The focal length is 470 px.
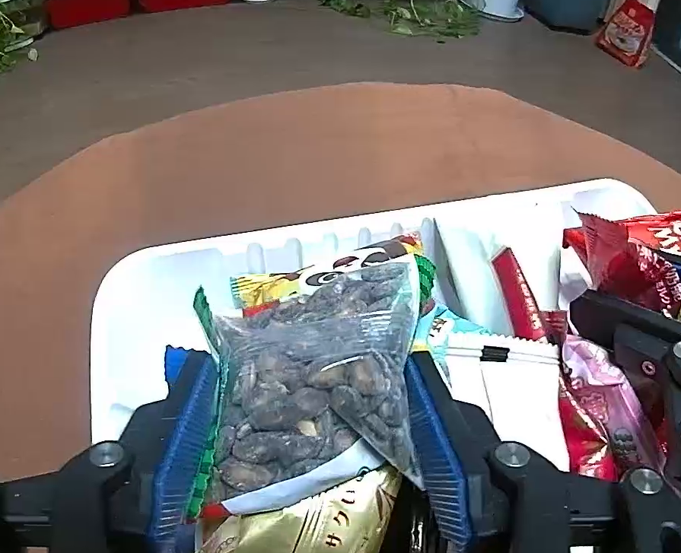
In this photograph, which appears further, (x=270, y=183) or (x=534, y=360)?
(x=270, y=183)

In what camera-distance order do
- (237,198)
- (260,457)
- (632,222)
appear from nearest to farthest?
(260,457)
(632,222)
(237,198)

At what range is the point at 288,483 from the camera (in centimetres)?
10.2

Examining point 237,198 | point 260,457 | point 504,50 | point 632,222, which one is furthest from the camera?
point 504,50

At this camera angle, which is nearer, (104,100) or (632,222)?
(632,222)

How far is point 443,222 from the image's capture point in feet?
0.65

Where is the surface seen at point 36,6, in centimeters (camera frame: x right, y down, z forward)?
(-114.3, -101.7, 128.8)

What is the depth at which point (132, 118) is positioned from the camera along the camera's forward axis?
108.3cm

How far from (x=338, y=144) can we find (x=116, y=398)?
20.4 centimetres

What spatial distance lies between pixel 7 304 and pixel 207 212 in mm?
120

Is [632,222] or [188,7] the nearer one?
[632,222]

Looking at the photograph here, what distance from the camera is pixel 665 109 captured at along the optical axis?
4.558ft

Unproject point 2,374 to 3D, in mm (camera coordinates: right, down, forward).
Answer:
(-155, 49, 174)

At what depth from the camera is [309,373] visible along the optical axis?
0.12 meters

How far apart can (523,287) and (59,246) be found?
0.23 meters

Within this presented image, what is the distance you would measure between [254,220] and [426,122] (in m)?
0.15

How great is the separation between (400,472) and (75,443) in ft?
0.44

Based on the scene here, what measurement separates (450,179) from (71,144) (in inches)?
42.46

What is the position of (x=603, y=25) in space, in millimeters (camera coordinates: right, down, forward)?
(1235, -1113, 1683)

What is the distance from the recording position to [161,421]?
0.280 feet

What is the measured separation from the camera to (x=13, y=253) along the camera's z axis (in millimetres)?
217

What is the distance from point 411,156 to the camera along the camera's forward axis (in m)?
0.29

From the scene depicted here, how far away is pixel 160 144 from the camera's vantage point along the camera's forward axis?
28.0 cm
